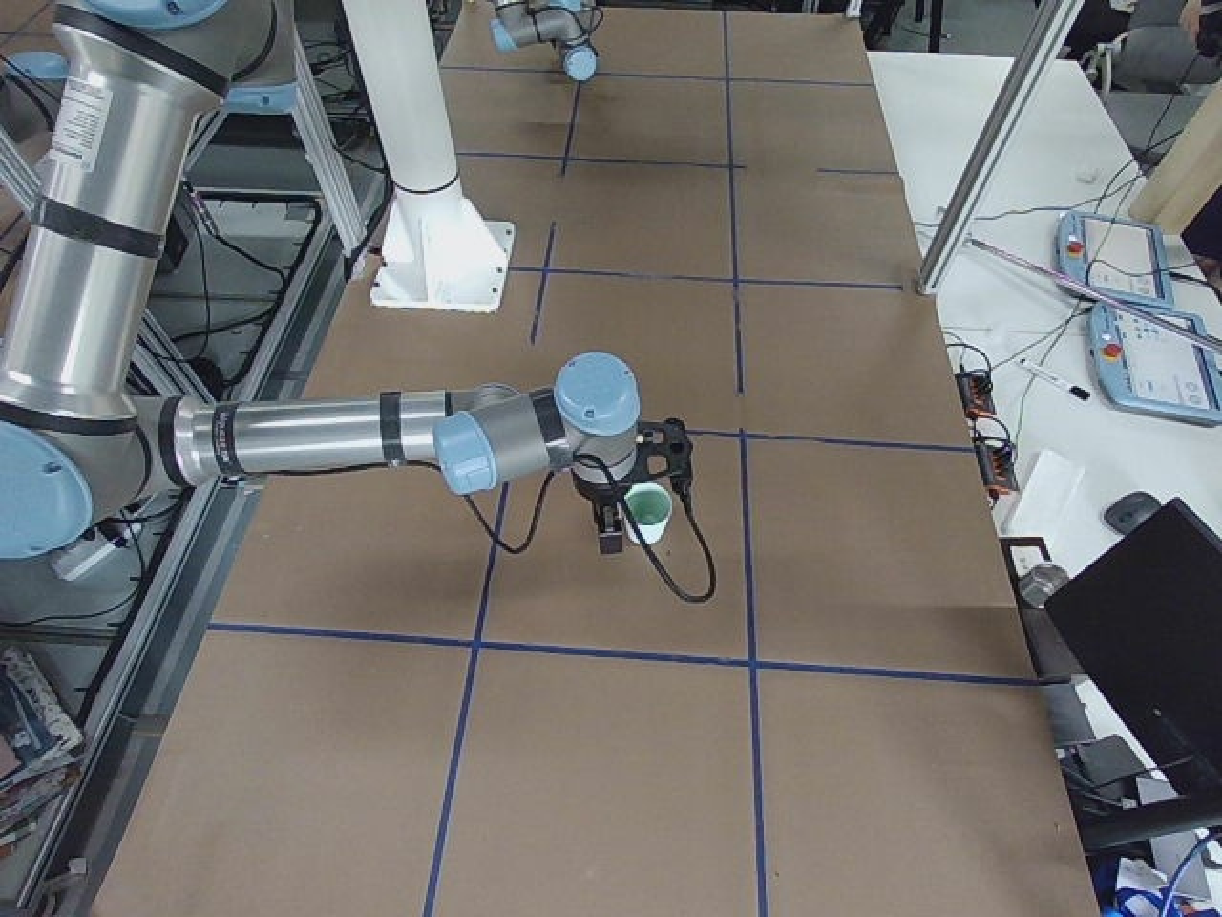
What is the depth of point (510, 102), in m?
1.86
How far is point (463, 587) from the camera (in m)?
1.08
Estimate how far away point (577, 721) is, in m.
0.96
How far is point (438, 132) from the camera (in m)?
1.20
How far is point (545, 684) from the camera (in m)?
0.99
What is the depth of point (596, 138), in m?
1.77
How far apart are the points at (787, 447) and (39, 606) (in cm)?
192.1
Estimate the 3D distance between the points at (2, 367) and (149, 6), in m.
0.30
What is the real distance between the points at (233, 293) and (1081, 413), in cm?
254.8
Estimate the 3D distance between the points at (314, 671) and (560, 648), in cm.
35.1
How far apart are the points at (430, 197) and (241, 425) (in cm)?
71.4
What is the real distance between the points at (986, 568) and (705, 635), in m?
0.46
